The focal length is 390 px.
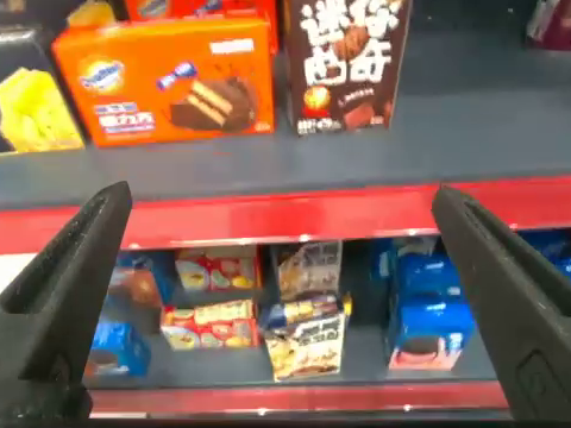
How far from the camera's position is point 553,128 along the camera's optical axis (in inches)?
14.33

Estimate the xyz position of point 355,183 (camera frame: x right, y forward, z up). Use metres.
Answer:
(0.053, 0.316, 0.024)

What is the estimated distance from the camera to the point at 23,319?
6.8 centimetres

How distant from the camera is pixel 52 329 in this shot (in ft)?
0.23

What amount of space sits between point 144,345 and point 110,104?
0.43 metres

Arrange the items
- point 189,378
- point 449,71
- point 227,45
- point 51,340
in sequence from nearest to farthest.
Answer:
point 51,340 < point 227,45 < point 449,71 < point 189,378

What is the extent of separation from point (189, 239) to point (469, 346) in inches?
20.42

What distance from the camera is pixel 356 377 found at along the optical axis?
1.993ft

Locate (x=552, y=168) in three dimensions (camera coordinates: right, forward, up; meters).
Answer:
(0.208, 0.328, 0.036)

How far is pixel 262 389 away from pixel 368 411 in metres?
0.18

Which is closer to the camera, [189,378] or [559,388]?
[559,388]

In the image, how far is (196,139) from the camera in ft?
1.18

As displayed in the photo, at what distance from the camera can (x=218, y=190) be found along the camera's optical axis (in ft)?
1.02

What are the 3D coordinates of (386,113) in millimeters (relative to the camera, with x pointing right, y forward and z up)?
(87, 359, 89)

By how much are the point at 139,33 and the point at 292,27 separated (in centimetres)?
11.6

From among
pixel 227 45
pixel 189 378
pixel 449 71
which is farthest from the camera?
pixel 189 378

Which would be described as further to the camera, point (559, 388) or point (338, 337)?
point (338, 337)

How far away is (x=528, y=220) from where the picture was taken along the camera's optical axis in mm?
335

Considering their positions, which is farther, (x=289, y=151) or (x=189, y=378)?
(x=189, y=378)

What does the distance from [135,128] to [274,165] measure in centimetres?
13.2

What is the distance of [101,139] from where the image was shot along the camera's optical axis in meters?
0.35

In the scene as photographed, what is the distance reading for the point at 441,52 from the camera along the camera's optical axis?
475 millimetres

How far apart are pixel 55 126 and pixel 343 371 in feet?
1.70
